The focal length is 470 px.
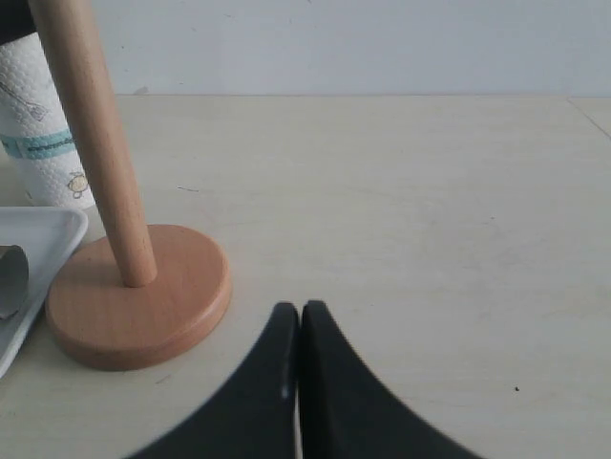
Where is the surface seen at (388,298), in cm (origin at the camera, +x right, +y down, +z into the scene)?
(6.3, 6.7, 35.2)

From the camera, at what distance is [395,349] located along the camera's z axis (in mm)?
315

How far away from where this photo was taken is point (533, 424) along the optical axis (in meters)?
0.27

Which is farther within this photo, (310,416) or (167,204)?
(167,204)

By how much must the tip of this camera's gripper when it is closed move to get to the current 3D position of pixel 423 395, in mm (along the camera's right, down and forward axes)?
(73, 81, 168)

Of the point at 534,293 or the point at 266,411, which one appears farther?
the point at 534,293

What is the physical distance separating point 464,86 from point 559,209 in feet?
0.87

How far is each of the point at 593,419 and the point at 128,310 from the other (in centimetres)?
29.6

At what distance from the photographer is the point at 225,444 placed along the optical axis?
6.1 centimetres

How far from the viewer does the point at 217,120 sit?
604mm

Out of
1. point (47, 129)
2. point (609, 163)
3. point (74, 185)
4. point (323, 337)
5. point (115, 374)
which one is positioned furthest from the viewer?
point (609, 163)

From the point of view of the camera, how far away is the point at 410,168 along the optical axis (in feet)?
1.65

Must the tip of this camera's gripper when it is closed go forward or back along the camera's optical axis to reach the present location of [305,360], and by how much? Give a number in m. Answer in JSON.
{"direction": "back", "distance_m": 0.025}

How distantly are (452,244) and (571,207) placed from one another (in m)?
0.13

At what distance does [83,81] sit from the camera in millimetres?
247

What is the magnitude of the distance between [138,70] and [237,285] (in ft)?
1.35

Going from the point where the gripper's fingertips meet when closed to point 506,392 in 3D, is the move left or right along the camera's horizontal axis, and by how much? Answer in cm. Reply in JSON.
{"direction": "right", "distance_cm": 12.4}

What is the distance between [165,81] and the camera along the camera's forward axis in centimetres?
65.4

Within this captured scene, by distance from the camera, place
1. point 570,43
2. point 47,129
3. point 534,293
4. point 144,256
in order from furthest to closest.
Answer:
point 570,43
point 47,129
point 534,293
point 144,256

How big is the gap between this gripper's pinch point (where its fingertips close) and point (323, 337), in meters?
0.03

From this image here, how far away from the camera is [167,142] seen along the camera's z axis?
21.78 inches

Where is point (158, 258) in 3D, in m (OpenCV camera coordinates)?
(-0.112, 0.038, 0.361)

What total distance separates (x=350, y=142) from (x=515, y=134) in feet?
0.64

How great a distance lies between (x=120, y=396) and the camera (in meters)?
0.29

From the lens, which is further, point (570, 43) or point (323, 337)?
point (570, 43)

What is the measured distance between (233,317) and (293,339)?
0.25m

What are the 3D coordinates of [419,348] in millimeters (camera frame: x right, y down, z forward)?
(77, 93, 315)
